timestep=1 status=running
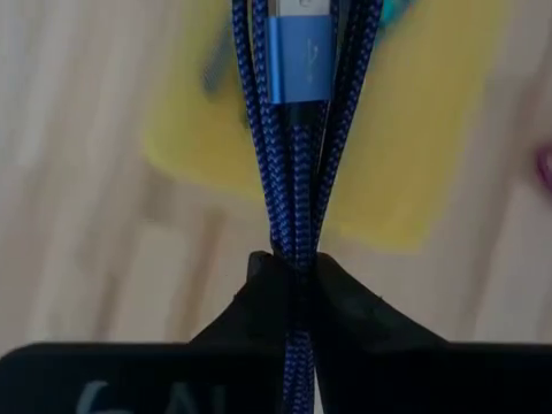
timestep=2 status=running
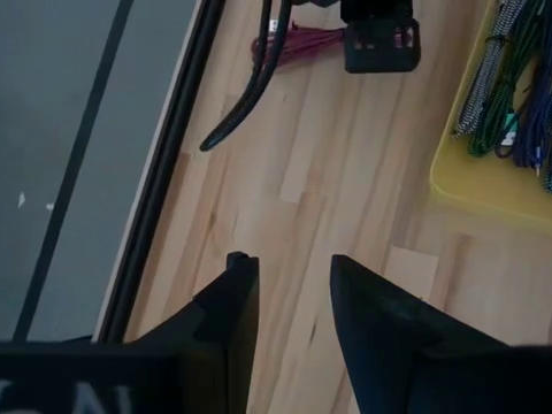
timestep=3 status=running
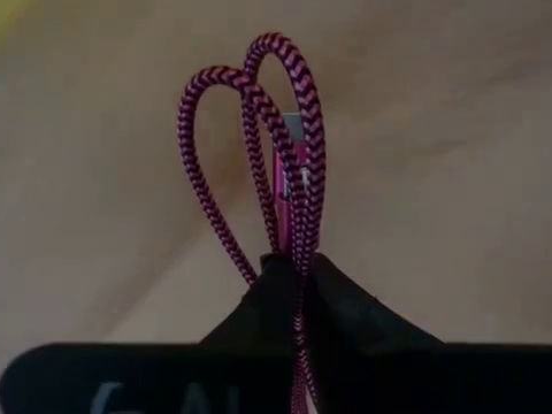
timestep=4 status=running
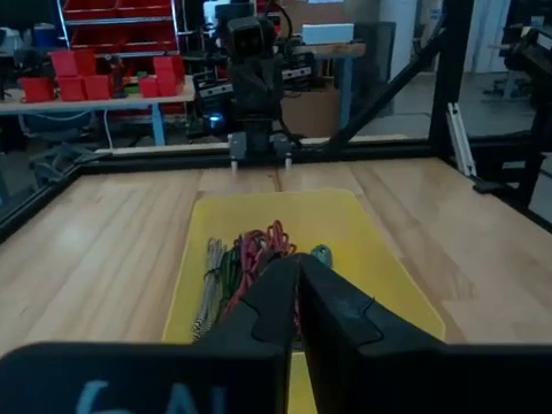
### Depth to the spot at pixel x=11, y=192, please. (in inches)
111.8 inches.

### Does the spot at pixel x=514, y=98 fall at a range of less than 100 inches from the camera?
No.

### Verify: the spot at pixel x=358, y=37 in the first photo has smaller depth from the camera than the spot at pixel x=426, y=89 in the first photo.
Yes.

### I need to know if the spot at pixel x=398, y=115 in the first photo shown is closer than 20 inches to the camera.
Yes.

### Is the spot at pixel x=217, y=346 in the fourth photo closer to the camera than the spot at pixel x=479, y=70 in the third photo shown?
Yes.

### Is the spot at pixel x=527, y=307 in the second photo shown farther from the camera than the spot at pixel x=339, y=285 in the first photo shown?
Yes.

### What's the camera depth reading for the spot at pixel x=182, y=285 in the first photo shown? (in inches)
11.7 inches.

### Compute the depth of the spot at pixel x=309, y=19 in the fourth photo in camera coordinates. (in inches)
93.0 inches.

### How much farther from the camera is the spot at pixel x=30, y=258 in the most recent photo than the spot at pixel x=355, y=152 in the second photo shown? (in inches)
3.4 inches.

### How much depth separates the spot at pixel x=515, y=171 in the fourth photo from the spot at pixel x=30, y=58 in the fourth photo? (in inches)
59.2 inches.

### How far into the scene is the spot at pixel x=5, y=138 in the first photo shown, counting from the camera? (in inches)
11.8 inches.

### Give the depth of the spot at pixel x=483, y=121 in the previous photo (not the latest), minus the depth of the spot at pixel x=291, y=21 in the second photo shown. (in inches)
-11.3 inches.

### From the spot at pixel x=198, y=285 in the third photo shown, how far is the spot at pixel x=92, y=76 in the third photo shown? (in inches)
3.1 inches.

